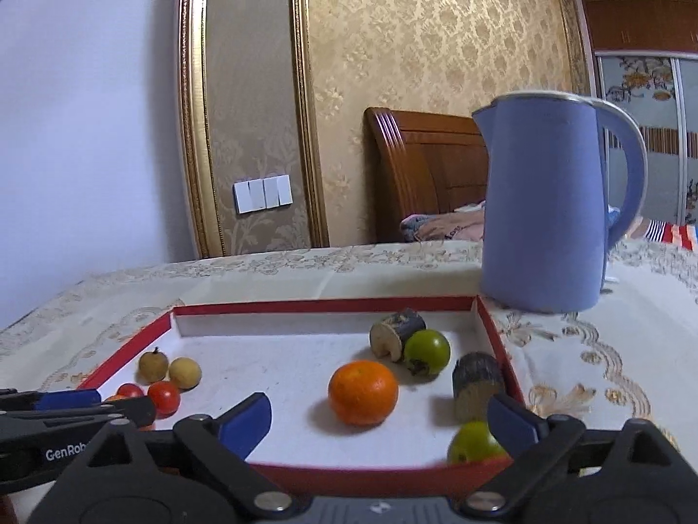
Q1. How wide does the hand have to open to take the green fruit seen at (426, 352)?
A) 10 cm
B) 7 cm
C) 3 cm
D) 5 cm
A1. C

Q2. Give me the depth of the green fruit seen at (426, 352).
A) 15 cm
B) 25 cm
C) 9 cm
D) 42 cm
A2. B

